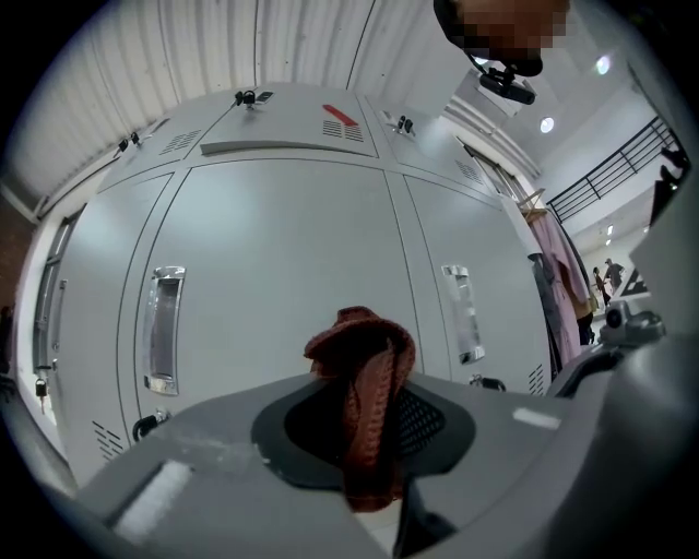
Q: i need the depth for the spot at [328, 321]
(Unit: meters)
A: approx. 0.130 meters
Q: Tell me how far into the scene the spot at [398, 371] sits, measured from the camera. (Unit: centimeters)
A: approx. 8.2 centimeters
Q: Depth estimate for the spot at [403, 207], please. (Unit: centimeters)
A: approx. 18.7 centimeters
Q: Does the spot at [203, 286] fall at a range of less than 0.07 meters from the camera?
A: no
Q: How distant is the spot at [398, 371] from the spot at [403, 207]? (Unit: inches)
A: approx. 7.1 inches
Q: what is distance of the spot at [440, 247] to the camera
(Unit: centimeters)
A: approx. 18.3 centimeters
